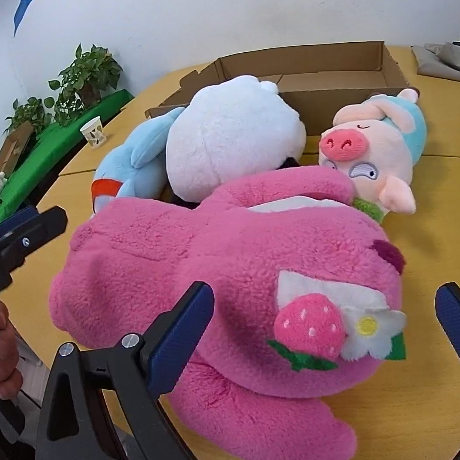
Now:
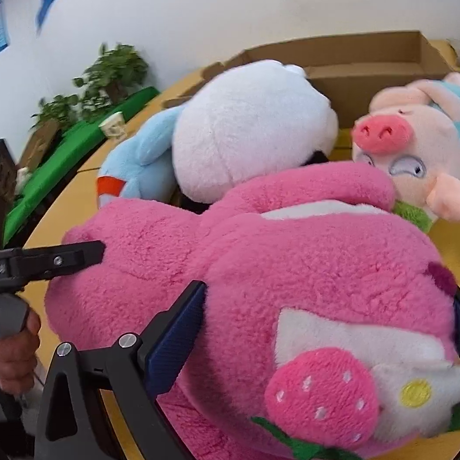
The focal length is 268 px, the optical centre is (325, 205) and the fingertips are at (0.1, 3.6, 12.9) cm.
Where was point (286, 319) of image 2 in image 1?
[283, 277]
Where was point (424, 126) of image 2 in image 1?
[377, 138]
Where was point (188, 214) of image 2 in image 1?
[184, 209]
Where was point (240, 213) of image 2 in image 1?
[231, 207]
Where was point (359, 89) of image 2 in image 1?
[324, 100]
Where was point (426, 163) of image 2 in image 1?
[378, 168]
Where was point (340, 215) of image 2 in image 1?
[311, 208]
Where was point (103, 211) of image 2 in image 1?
[111, 208]
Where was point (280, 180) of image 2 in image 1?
[261, 180]
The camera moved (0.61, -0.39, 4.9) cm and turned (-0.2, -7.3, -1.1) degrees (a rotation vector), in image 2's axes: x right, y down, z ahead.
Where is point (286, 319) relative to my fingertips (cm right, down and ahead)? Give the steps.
In image 1: (283, 277)
Lens distortion: too large to triangulate
Depth by eye ≈ 8.7 cm
Right of the camera ≈ -1.4 cm
Down from the camera ≈ 4.0 cm
From the fingertips = (right, down, depth) − fingertips = (-1.4, 4.0, 8.7) − (0.1, 3.6, 12.9) = (-1.5, 0.4, -4.2) cm
Is that point where the fingertips would close? maybe
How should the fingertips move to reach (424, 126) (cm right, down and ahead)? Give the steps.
In image 1: (377, 138)
Lens distortion: too large to triangulate
Depth by eye ≈ 16.8 cm
Right of the camera ≈ 6.8 cm
Down from the camera ≈ -5.4 cm
From the fingertips = (right, down, depth) − fingertips = (6.8, -5.4, 16.8) − (0.1, 3.6, 12.9) = (6.7, -9.0, 3.9) cm
Is that point where the fingertips would close? no
